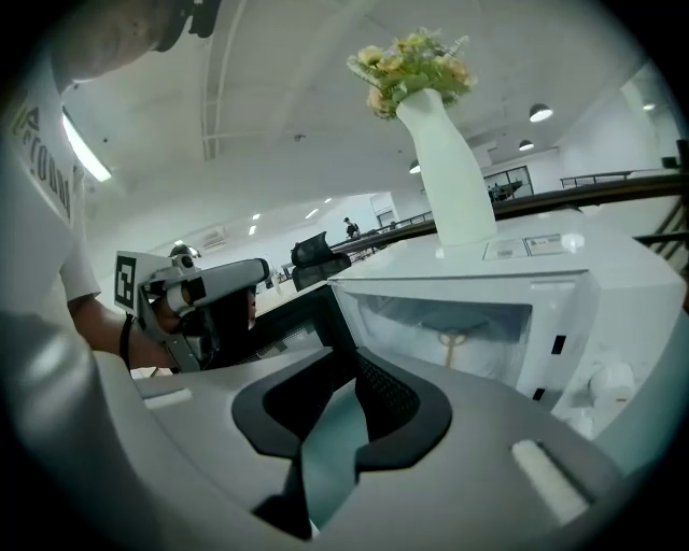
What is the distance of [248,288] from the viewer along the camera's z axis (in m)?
0.150

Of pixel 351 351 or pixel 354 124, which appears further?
pixel 354 124

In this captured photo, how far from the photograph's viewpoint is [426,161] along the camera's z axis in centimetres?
20.1

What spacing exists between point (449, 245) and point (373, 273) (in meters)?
0.125

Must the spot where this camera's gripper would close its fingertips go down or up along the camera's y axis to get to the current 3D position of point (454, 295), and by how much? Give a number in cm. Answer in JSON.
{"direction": "up", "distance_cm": 2.8}

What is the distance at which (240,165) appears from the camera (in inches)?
90.88

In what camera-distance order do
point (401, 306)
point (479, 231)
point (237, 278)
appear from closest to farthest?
1. point (237, 278)
2. point (479, 231)
3. point (401, 306)

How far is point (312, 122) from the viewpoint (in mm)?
2211

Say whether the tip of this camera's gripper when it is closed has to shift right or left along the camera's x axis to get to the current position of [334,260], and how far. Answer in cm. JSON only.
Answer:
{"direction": "left", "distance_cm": 5.6}

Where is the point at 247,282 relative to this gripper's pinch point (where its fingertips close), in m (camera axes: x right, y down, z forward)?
(-0.085, -0.042, 0.031)

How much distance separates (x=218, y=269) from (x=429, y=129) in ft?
1.014

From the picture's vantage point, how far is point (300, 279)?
1086 mm

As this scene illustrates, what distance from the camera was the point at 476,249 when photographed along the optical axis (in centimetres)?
16.3

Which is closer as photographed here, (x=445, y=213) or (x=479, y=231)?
(x=479, y=231)

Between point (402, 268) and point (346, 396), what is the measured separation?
0.301m

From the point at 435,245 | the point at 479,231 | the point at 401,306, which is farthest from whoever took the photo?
the point at 401,306

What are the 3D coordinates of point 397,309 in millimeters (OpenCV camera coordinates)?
(142, 106, 425)

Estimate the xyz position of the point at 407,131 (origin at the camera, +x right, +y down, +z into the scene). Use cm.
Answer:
(138.2, -310.8, 284.8)

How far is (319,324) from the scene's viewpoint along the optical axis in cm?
30.4

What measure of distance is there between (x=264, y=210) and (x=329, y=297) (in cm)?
313.5

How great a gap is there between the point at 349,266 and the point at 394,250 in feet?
1.594

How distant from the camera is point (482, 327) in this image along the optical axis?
0.922 ft

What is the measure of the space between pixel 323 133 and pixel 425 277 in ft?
11.590

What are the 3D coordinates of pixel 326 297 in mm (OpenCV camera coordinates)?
(-36, 52, 306)

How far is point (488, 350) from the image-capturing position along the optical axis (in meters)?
0.228

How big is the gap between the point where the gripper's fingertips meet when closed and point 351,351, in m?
0.254

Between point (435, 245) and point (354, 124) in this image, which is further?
point (354, 124)
